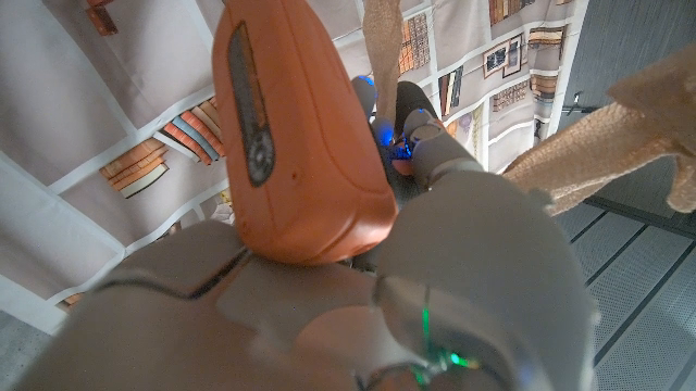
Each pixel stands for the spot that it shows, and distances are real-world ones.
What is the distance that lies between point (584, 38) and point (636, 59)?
28.0 centimetres

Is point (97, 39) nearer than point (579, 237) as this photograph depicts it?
Yes

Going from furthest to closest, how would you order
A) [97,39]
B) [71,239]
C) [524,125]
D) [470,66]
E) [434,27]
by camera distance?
[524,125], [470,66], [434,27], [71,239], [97,39]

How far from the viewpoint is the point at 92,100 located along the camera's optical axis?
40.0cm

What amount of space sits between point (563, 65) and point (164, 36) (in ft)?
3.852

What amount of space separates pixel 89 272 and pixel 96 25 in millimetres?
424

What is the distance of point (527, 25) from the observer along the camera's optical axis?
0.779m

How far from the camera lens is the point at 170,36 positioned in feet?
1.340

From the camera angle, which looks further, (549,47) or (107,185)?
(549,47)

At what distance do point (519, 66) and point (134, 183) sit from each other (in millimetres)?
1110

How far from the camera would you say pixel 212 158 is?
507mm

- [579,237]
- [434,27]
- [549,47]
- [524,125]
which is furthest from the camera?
[579,237]

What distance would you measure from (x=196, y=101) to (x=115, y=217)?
0.270 m

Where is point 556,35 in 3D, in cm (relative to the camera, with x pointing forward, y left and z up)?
(79.7, -67.2, 51.4)

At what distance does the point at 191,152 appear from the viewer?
0.501 m

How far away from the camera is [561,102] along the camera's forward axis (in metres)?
0.957

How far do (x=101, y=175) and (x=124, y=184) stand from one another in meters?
0.034

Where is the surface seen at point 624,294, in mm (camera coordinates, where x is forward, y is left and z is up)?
(1259, -1416, -437)

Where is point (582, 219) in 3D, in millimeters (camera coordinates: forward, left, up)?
(1667, -1584, -102)

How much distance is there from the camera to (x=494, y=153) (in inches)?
36.45

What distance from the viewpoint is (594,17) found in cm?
138.7

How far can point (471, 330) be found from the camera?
4.9 centimetres

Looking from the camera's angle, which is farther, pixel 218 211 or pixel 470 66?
pixel 470 66
